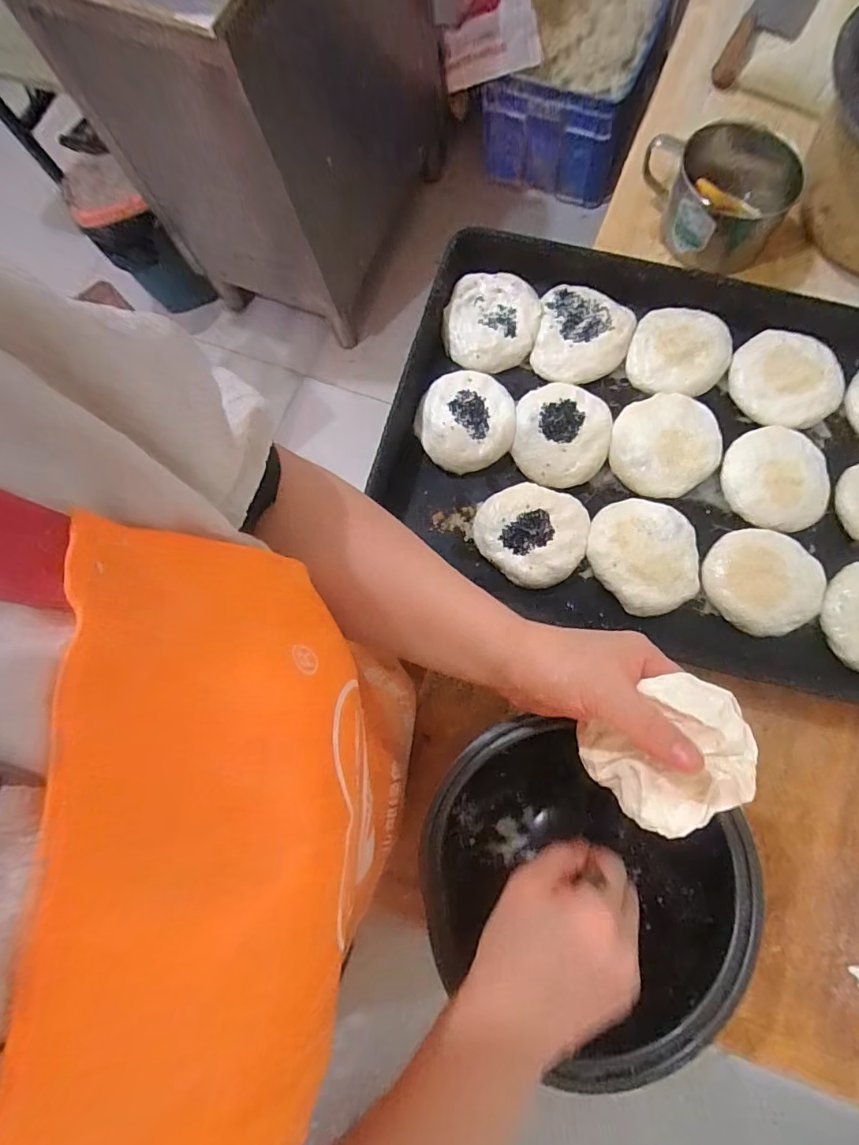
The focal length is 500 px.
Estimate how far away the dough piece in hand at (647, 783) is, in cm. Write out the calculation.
Edges: (588, 776), (736, 699)
True size parallel to the image plane: about 10.4 cm
Size in pixels = sqrt((736 - 588)^2 + (776 - 699)^2) = 167 px
Distance = focal length * true size / size in pixels = 500 * 10.4 / 167 = 31.1 cm
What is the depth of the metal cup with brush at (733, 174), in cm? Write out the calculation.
Edges: (642, 177), (803, 177)
True size parallel to the image plane: about 21.0 cm
Size in pixels = 803 - 642 = 161 px
Distance = focal length * true size / size in pixels = 500 * 21.0 / 161 = 65.2 cm
